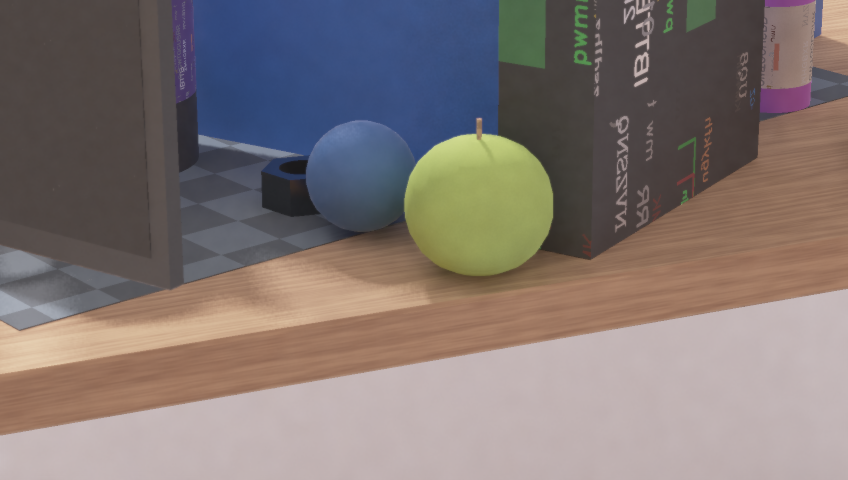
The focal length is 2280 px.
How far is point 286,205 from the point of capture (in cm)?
118.9

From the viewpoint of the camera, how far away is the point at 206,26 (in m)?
1.299

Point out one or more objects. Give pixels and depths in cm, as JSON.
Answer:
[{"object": "ball", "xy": [360, 175], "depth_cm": 113.3}]

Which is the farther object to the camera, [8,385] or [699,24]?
[699,24]

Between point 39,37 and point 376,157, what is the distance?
0.287 meters

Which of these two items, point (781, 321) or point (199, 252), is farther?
point (781, 321)

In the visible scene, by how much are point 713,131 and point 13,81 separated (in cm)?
45.4

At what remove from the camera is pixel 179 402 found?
103.5cm

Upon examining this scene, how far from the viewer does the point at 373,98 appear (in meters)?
1.250

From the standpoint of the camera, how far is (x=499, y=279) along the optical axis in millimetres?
1104

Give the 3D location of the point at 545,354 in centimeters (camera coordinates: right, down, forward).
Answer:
(11.1, 10.5, 208.7)

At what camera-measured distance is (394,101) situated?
4.079ft

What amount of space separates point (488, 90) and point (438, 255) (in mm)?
150

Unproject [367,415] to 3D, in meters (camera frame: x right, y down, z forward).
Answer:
(-0.050, 0.157, 2.031)

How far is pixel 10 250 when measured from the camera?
1143mm

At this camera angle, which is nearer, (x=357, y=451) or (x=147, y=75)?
(x=147, y=75)

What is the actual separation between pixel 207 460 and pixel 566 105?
947 mm

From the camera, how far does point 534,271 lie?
111.4 centimetres
